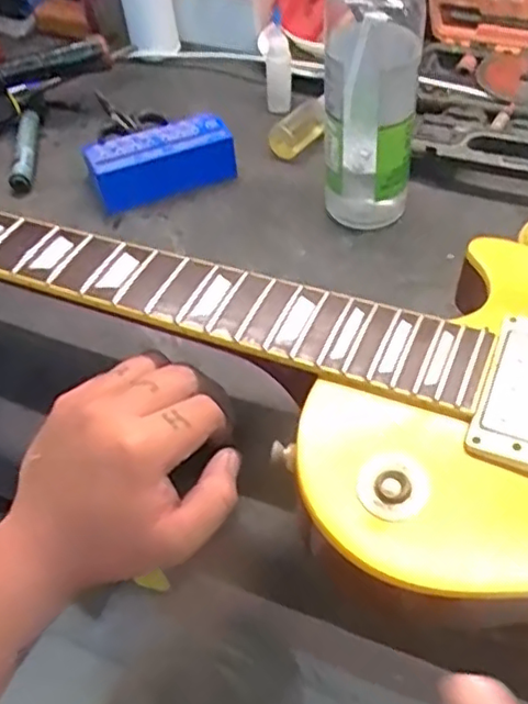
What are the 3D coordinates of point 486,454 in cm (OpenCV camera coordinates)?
(10.4, 4.8, 30.6)

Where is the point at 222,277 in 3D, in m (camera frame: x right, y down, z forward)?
(-0.023, -0.042, 0.394)

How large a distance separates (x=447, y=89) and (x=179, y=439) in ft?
1.411

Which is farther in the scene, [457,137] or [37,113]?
[37,113]

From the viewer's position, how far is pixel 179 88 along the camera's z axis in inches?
28.20

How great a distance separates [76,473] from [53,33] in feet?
2.085

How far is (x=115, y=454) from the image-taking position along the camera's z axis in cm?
34.0

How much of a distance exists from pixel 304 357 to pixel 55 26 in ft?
2.071

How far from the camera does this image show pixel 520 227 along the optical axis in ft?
1.688

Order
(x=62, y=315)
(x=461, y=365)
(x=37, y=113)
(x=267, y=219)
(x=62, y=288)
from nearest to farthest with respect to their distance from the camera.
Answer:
(x=461, y=365) < (x=62, y=288) < (x=62, y=315) < (x=267, y=219) < (x=37, y=113)

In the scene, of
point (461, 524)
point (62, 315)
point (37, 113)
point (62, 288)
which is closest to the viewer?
point (461, 524)

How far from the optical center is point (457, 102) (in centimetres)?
61.0

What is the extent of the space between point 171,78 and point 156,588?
2.480 feet

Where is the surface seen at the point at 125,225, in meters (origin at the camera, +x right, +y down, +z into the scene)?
(-0.109, -0.099, 0.556)

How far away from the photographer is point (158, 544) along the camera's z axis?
1.146 feet

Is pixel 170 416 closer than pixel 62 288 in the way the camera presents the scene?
Yes

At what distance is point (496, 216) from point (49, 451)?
0.373 metres

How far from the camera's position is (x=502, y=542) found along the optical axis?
28.7cm

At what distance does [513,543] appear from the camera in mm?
286

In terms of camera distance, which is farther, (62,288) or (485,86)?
(485,86)

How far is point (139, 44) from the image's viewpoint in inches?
27.59

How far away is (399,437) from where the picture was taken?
0.316 metres

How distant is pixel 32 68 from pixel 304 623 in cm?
94.4
